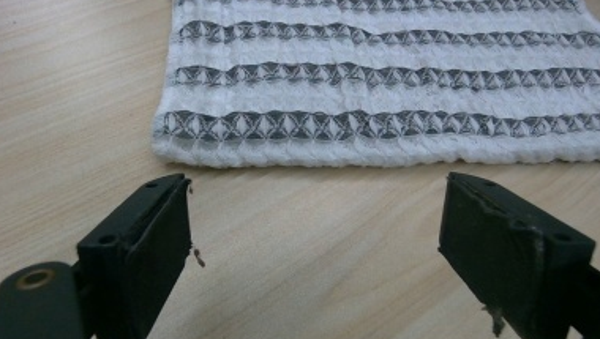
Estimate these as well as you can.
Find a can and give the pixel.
no can visible
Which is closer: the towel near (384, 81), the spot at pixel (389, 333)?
the spot at pixel (389, 333)
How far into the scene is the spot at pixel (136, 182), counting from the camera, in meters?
0.138 m
